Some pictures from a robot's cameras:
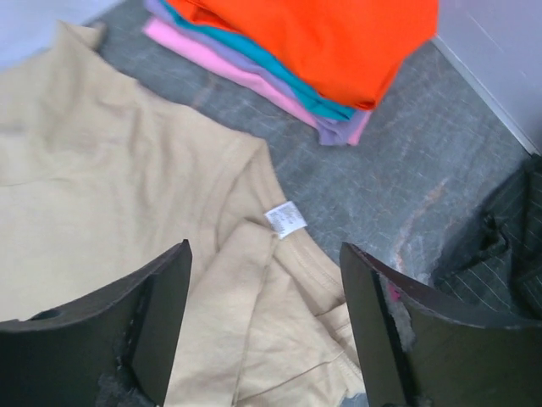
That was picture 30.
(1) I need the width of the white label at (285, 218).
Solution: Approximately 3.0cm
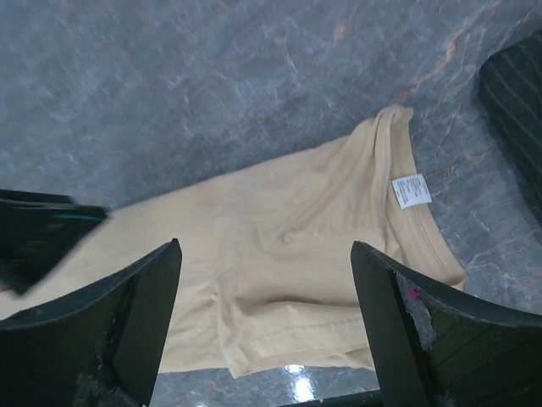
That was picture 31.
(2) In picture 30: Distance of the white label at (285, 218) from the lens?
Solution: Approximately 31.8cm
